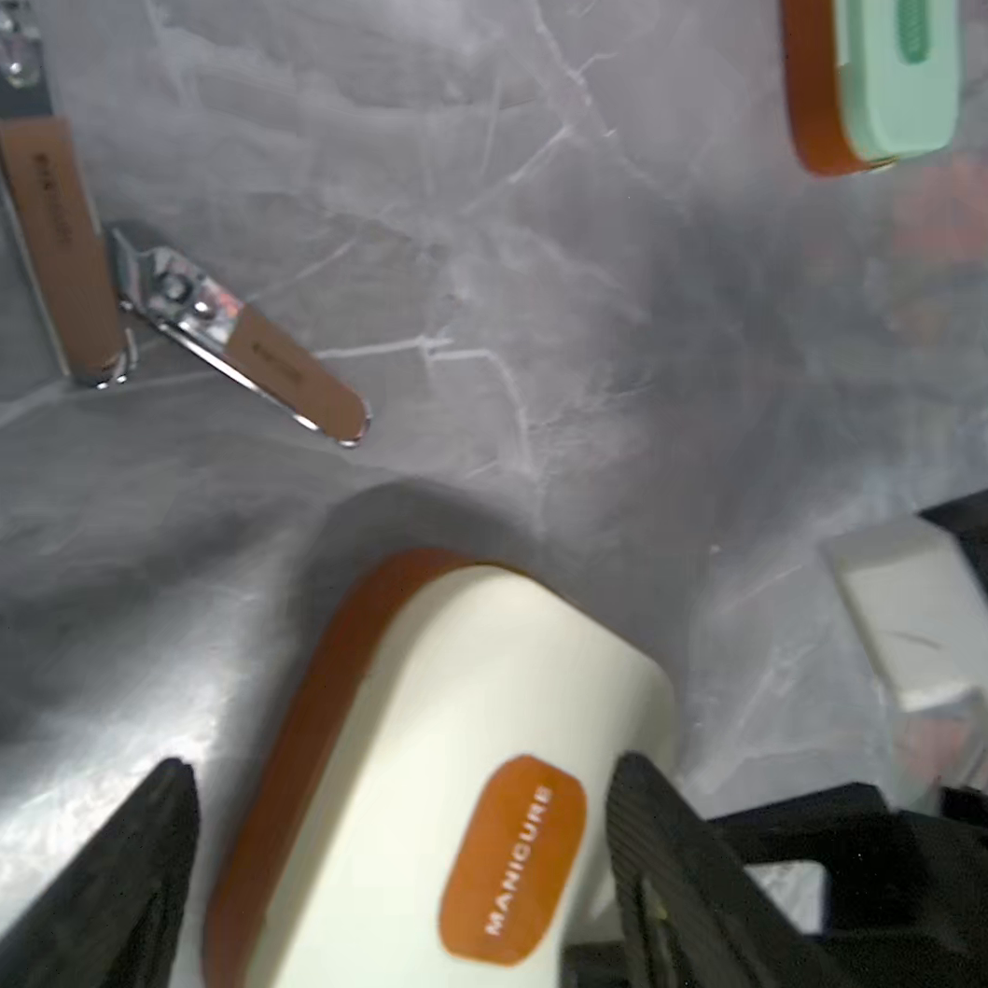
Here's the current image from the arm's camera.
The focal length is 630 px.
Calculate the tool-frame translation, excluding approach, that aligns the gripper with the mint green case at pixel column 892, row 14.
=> 18.7 cm right and 11.5 cm up
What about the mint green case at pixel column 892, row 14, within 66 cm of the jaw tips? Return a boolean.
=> True
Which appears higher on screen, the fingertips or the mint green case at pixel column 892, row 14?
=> The mint green case at pixel column 892, row 14
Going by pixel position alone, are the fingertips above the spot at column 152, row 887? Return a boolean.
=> True
